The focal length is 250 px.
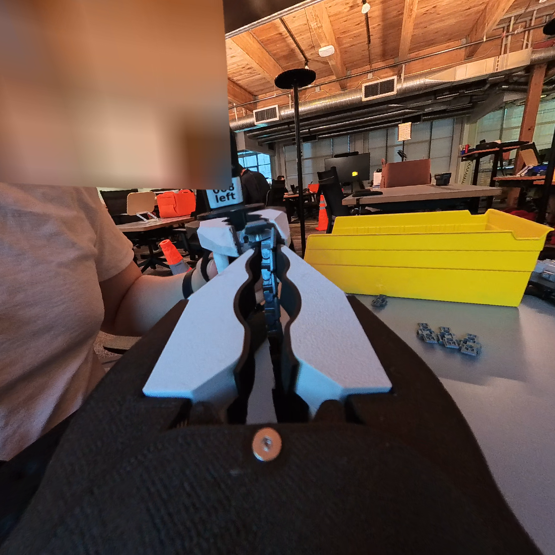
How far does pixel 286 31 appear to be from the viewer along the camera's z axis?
3.815 meters

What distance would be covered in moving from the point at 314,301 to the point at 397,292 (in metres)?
0.332

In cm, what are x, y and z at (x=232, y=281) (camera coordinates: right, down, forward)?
(-1.9, 0.1, 10.4)

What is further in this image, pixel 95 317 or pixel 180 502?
pixel 95 317

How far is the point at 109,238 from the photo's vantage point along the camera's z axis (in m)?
0.325

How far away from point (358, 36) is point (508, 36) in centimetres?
249.6

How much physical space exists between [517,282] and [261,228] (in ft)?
1.151

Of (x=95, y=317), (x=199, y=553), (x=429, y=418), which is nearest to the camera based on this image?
(x=199, y=553)

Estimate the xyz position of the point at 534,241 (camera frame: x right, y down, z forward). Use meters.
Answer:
(0.292, -0.042, 0.290)

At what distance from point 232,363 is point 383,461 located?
0.134 ft

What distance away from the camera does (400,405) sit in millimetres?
62

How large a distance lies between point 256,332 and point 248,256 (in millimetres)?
192

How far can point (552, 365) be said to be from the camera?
0.232m

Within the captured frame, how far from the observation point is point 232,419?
20.3 centimetres

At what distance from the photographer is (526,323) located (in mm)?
295

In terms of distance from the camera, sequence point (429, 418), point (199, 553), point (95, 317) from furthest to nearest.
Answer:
1. point (95, 317)
2. point (429, 418)
3. point (199, 553)

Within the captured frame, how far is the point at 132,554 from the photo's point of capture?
39mm

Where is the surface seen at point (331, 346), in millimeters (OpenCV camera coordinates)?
(16, 21, 77)

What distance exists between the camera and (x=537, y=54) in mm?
4205

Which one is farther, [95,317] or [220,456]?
[95,317]

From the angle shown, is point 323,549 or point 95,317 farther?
point 95,317

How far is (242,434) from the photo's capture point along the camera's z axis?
0.172 ft

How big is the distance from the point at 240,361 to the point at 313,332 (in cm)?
2.5
